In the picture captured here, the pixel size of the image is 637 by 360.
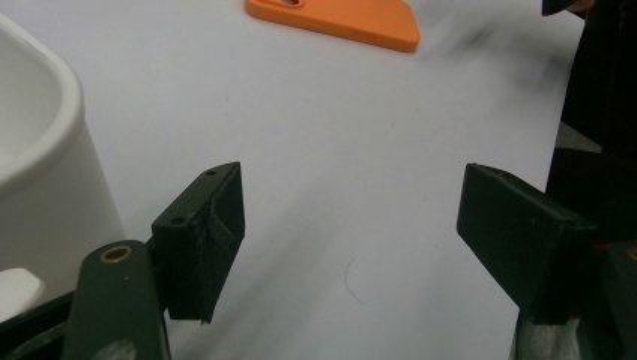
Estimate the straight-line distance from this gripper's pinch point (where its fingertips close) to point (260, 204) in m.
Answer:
0.069

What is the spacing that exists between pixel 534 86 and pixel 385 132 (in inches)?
7.49

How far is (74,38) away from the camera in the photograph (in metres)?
0.201

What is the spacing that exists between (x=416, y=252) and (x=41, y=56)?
0.167 m

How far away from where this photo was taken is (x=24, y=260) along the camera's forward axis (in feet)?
0.239

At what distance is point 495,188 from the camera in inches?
3.42

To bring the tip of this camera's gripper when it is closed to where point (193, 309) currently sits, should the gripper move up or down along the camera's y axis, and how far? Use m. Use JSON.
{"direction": "down", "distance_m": 0.026}

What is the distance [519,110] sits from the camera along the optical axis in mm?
278

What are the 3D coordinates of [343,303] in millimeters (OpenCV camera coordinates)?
(11, 56, 149)

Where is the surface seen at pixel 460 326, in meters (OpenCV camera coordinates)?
(0.068, 0.071, 0.157)

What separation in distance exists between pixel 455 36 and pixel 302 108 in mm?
210

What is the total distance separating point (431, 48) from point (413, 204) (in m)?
0.182

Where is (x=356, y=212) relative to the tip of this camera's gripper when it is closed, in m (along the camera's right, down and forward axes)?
(0.011, 0.016, 0.067)

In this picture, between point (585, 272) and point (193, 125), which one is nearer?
point (585, 272)

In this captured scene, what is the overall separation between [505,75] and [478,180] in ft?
0.879

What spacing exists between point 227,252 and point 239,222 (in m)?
0.012

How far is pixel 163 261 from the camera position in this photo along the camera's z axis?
0.220 feet

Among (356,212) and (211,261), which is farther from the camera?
(356,212)

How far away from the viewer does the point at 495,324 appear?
0.530 ft

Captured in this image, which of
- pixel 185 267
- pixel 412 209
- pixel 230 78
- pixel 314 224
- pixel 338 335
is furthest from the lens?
pixel 230 78

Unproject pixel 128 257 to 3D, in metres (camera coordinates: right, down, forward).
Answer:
(-0.037, 0.015, 0.063)

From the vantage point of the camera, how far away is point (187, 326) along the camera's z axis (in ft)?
0.420

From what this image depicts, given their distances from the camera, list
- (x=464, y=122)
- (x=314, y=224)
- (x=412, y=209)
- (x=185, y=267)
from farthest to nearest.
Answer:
(x=464, y=122)
(x=412, y=209)
(x=314, y=224)
(x=185, y=267)

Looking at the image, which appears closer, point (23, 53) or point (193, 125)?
point (23, 53)

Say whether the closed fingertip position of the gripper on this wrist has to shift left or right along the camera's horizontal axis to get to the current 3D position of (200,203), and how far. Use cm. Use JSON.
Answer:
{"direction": "left", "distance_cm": 3.6}

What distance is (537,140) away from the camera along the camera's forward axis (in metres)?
0.259

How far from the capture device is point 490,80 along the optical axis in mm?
295
